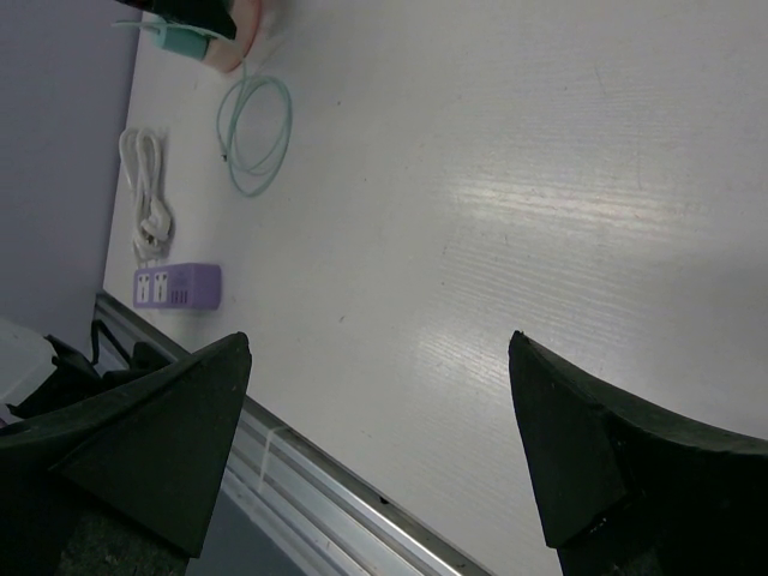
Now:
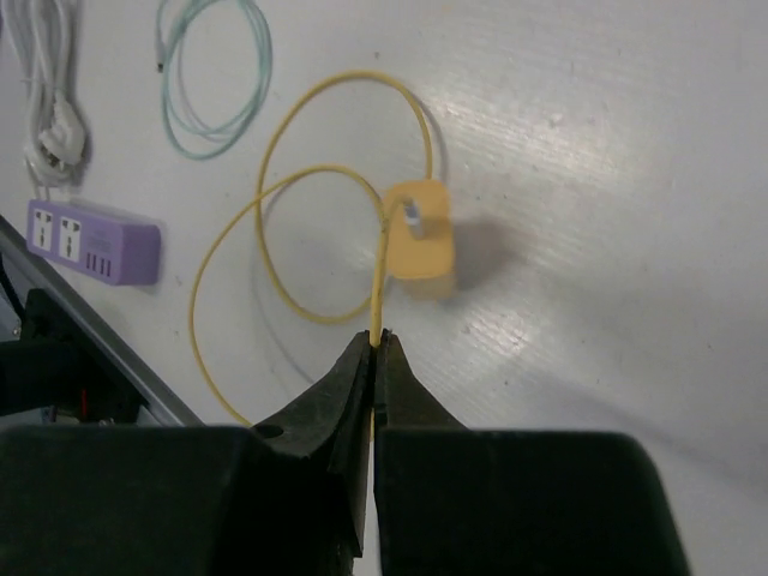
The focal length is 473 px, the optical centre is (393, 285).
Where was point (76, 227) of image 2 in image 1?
[164, 277]
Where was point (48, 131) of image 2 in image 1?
[146, 219]
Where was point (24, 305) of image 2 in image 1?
[131, 355]
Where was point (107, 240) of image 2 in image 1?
[184, 277]
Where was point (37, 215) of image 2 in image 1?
[140, 279]
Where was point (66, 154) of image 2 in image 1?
[158, 232]
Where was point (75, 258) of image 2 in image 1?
[163, 299]
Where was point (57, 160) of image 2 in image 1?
[152, 238]
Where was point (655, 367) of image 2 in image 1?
[528, 236]
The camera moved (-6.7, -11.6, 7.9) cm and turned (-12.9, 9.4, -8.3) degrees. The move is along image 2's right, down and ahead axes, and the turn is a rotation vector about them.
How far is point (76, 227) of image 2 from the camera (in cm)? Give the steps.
Match in image 1: (164, 277)
Lens distortion: small
With the camera's turn undone = (164, 277) rotated by (12.9, -9.4, 8.3) degrees = (59, 117)
Shift in y = 117 - 227 = -110 px
Pixels from centre = 117 - 285 = -168 px
Depth = (focal length · move down - pixels from centre · move ahead) / shift = (473 · (-11.6) - (-168) · 7.9) / (-110) = (-5486.8 - (-1327.2)) / (-110) = -4159.6 / (-110) = 37.8 cm
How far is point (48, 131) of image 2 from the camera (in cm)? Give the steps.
Match in image 1: (146, 219)
Lens distortion: small
With the camera's turn undone = (146, 219) rotated by (12.9, -9.4, 8.3) degrees = (37, 41)
Shift in y = 41 - 131 = -90 px
Pixels from centre = 41 - 285 = -244 px
Depth = (focal length · move down - pixels from centre · move ahead) / shift = (473 · (-11.6) - (-244) · 7.9) / (-90) = (-5486.8 - (-1927.6)) / (-90) = -3559.2 / (-90) = 39.5 cm
